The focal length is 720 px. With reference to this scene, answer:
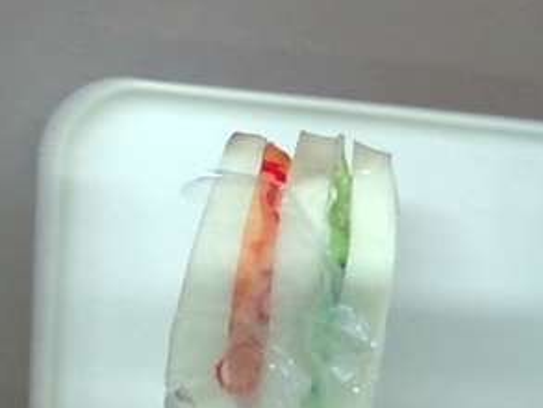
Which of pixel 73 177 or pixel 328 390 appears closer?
pixel 328 390

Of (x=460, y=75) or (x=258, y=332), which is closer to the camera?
(x=258, y=332)

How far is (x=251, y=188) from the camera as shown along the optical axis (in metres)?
0.163

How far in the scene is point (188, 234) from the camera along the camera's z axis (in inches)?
11.92

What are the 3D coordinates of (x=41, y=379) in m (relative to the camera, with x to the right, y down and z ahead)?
(-0.097, 0.074, 0.303)

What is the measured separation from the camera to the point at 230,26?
305 mm

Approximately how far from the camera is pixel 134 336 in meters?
0.302

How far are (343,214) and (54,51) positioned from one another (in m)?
0.188

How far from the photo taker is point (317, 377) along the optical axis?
142mm

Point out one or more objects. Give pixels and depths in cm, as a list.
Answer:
- wrapped sandwich (275, 386): 13.8 cm

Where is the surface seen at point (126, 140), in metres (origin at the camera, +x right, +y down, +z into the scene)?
(-0.058, -0.025, 0.303)

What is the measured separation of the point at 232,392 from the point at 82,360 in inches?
7.17

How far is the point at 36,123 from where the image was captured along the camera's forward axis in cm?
30.5

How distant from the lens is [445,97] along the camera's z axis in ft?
1.005

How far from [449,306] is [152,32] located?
0.168 meters

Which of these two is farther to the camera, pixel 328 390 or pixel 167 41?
pixel 167 41

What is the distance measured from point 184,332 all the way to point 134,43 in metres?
0.186

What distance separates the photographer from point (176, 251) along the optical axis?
303 millimetres
